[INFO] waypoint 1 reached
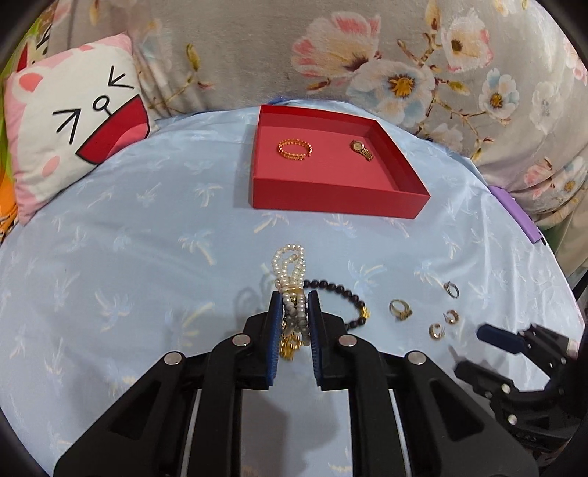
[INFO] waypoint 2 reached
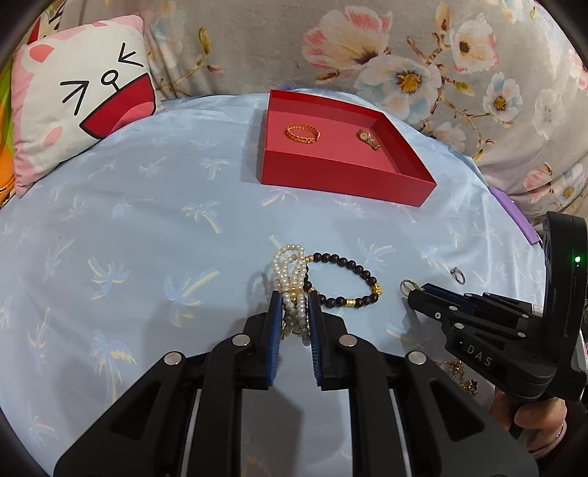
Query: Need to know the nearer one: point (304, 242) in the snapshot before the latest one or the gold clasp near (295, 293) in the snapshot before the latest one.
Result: The gold clasp near (295, 293) in the snapshot before the latest one, I think.
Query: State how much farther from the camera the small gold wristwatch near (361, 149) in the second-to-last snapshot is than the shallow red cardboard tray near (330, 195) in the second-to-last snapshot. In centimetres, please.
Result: by 13.2 centimeters
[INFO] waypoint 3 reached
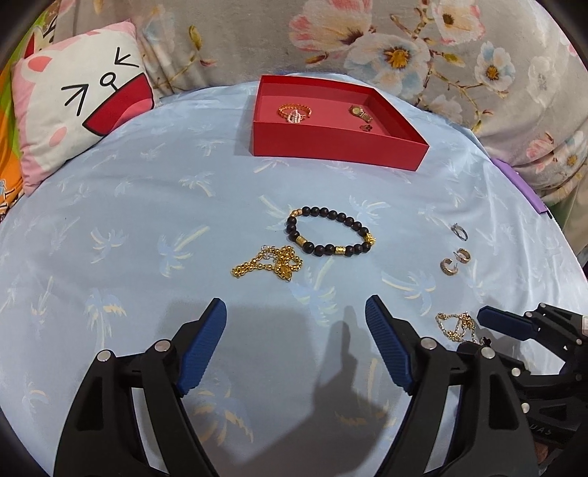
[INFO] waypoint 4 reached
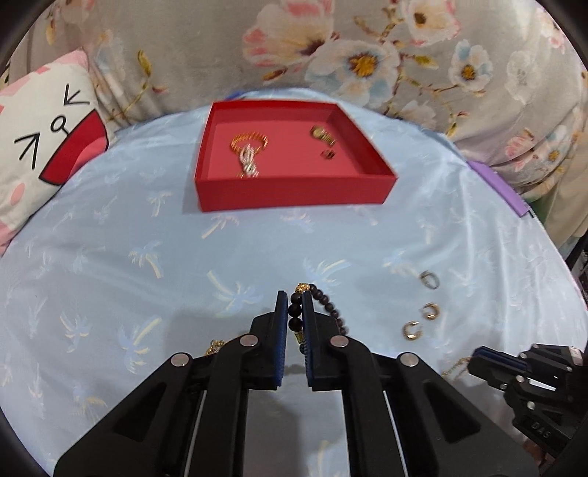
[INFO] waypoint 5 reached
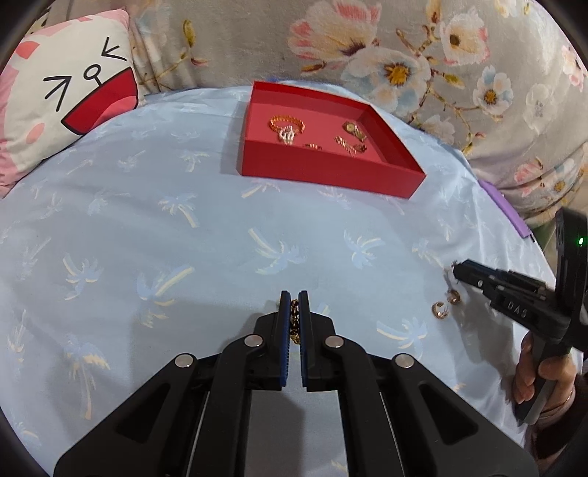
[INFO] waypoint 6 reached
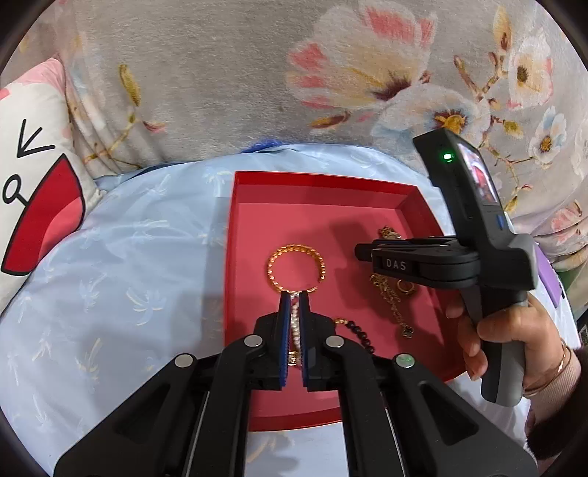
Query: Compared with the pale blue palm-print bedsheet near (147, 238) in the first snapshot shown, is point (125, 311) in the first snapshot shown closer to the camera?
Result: yes
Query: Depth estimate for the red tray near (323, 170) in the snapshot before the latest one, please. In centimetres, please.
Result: Approximately 24.8 centimeters.
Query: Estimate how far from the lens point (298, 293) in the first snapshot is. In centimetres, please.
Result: The depth is 13.1 centimeters.
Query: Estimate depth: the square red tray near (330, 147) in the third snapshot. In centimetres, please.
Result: 26.2 centimeters from the camera.
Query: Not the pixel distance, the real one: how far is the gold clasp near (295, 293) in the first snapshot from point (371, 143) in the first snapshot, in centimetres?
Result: That's roughly 41.7 centimeters.
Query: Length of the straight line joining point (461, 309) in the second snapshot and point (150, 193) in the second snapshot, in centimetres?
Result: Estimated: 32.4 centimeters.
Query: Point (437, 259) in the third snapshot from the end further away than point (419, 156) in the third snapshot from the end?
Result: no
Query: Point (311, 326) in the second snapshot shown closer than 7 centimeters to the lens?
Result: no
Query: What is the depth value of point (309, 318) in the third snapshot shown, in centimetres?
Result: The depth is 13.4 centimeters.
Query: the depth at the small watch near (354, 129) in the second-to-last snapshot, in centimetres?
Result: Looks like 37.6 centimeters.
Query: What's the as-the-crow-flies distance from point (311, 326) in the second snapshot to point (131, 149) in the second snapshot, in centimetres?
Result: That's roughly 36.7 centimeters.
